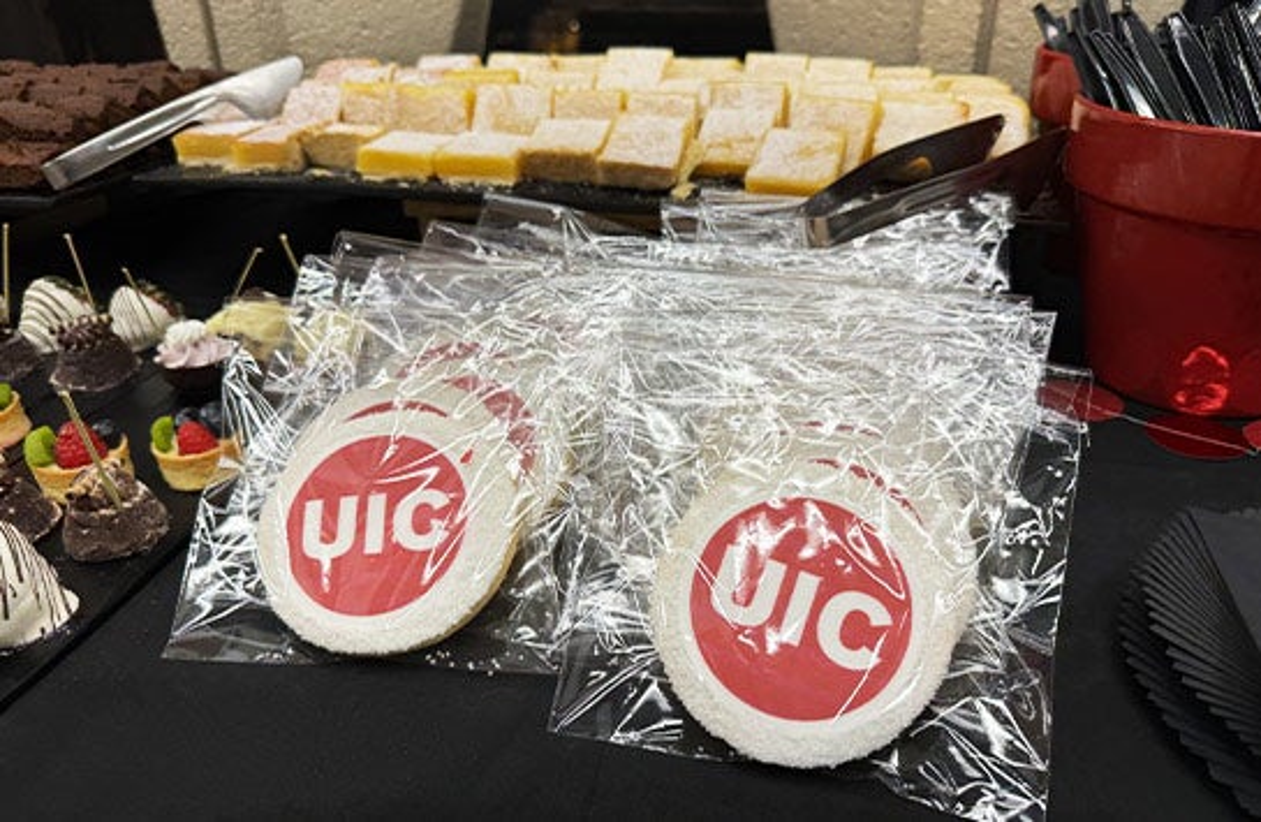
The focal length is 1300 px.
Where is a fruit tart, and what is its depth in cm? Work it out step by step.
Position in the image: (70, 454)
Endpoints: (26, 466), (126, 438)
Span in the image = √((126 − 26)² + (466 − 438)²) = 104 px
Actual span ≈ 3.9 cm
Depth = focal length × actual span ÷ span in the image = 1300 × 3.9 ÷ 104 = 48.8 cm
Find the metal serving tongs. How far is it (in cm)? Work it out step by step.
Position in the image: (177, 116)
Endpoints: (45, 174), (301, 68)
Span in the image = √((301 − 45)² + (174 − 68)²) = 277 px
Actual span ≈ 14.8 cm
Depth = focal length × actual span ÷ span in the image = 1300 × 14.8 ÷ 277 = 69.5 cm
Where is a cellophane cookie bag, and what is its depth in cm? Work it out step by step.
Position in the image: (352, 461)
Endpoints: (325, 656), (468, 258)
Span in the image = √((468 − 325)² + (656 − 258)²) = 423 px
Actual span ≈ 13.6 cm
Depth = focal length × actual span ÷ span in the image = 1300 × 13.6 ÷ 423 = 41.8 cm
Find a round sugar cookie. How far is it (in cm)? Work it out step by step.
Position in the image: (806, 612)
Endpoints: (655, 580), (954, 644)
Span in the image = √((954 − 655)² + (644 − 580)²) = 306 px
Actual span ≈ 8.7 cm
Depth = focal length × actual span ÷ span in the image = 1300 × 8.7 ÷ 306 = 37.0 cm
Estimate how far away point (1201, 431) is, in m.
0.492
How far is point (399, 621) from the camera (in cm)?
39.4
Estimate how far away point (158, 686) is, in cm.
40.2
